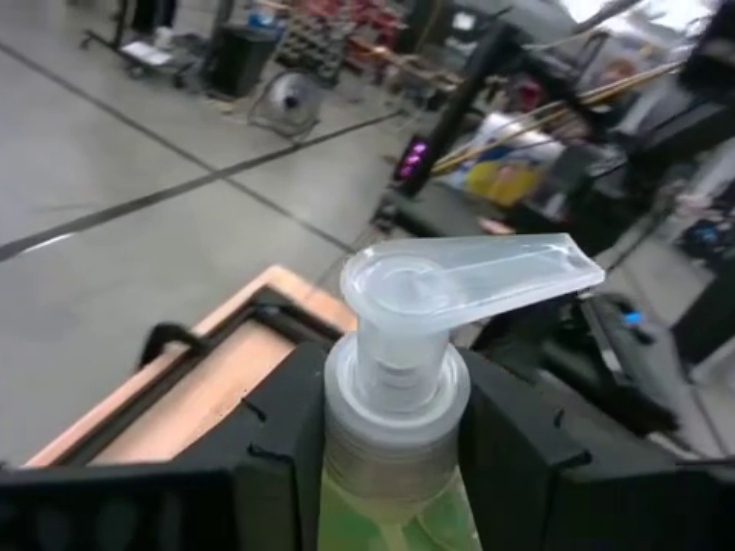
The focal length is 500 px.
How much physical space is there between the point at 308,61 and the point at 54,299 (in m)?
4.333

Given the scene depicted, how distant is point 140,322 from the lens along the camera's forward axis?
1810mm

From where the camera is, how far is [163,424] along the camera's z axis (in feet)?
1.782

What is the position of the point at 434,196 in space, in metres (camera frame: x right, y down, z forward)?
(0.158, -0.189, 1.204)

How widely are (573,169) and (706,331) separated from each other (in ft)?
10.430

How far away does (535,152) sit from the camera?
132.4 cm

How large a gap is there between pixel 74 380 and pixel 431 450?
67.01 inches

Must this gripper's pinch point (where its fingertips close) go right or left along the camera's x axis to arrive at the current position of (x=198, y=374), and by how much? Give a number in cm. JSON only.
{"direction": "left", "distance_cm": 22.2}

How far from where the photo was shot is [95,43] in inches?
155.93

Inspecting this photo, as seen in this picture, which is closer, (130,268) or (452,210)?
(452,210)

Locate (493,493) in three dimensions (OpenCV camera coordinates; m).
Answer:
(0.021, 0.036, 0.083)

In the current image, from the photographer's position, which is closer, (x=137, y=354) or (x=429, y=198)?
(x=429, y=198)

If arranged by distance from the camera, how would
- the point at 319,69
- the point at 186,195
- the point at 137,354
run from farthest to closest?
the point at 319,69
the point at 186,195
the point at 137,354

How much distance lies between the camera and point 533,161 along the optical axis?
1.332 meters

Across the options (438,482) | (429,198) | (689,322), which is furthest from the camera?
(689,322)

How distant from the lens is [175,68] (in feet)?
12.895

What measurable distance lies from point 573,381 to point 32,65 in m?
3.747

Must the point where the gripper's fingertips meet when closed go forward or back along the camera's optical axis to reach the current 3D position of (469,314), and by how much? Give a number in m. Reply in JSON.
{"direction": "back", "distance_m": 0.031}

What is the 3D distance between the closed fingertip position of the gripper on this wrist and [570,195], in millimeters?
628

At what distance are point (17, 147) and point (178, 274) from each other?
43.66 inches

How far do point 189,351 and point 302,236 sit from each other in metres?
2.323

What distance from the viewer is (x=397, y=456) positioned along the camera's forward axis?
8.7 centimetres

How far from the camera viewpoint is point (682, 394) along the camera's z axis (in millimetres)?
1049

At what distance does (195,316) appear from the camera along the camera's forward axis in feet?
6.452

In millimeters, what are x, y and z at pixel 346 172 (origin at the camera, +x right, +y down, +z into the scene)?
(-177, -857, 4128)

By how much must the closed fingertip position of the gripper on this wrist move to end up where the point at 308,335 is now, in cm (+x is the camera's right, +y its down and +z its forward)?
(-9.9, 7.4, 66.1)

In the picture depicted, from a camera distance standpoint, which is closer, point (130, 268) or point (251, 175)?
point (130, 268)
